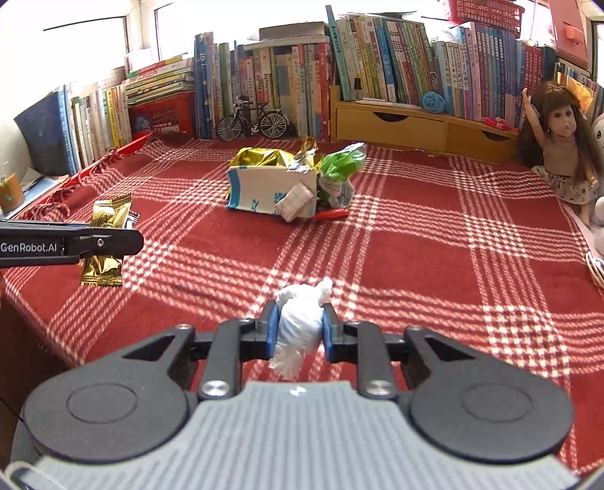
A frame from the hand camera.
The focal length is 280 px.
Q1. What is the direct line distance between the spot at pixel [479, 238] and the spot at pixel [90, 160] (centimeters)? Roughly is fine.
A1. The distance is about 83 cm.

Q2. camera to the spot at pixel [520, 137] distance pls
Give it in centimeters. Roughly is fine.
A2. Approximately 43 cm.

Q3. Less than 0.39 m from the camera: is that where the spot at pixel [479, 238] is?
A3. Yep.

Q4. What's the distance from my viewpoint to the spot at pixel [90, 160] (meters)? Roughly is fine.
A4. It's about 0.56 m away.

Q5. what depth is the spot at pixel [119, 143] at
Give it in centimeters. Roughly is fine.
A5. About 66 cm from the camera.

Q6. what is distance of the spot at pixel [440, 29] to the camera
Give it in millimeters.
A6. Close to 443 mm.

